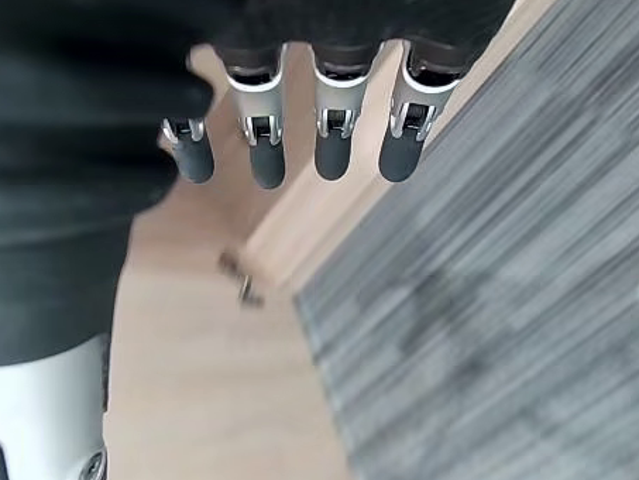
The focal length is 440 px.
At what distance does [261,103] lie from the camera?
0.427 feet

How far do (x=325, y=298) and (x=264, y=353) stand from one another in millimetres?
188

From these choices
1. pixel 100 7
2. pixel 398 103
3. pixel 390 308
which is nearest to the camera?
pixel 100 7

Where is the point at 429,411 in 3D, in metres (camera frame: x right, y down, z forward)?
(0.155, 0.247, 0.656)

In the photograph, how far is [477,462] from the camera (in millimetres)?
620

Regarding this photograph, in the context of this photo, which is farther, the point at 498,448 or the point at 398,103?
the point at 498,448

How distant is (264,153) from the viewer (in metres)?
0.160

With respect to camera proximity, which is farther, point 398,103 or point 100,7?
point 398,103

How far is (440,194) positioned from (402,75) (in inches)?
22.75

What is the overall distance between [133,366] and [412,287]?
43.3cm

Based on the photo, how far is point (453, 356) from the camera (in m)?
0.652

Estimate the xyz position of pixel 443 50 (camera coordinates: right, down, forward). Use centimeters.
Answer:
(2.7, -4.2, 10.9)

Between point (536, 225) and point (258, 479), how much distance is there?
472 millimetres

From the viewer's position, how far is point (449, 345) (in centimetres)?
65.7

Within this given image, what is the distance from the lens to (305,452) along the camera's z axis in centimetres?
55.3

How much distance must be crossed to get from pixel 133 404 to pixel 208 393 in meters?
0.101

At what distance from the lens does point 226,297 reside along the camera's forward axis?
1.924 ft

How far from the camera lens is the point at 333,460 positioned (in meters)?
0.593

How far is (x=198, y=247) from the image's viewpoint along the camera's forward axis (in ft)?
1.956

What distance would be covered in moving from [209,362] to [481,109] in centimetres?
51.3

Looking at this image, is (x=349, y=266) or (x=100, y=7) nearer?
(x=100, y=7)

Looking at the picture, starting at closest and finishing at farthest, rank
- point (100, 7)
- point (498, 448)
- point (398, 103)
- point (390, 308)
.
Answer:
point (100, 7) < point (398, 103) < point (498, 448) < point (390, 308)

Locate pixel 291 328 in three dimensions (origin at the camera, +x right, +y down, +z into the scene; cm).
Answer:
(-4.5, 13.8, 68.9)
